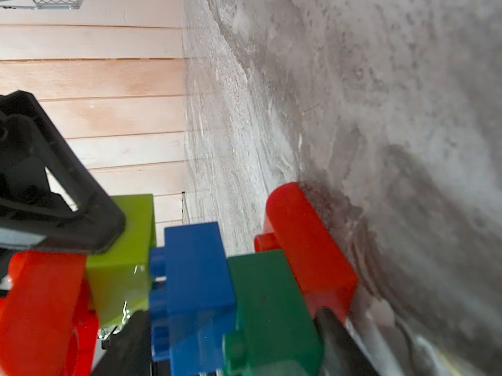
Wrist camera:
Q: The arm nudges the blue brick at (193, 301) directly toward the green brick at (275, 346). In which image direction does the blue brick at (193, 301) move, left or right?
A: Right
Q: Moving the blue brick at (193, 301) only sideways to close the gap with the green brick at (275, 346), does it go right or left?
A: Right
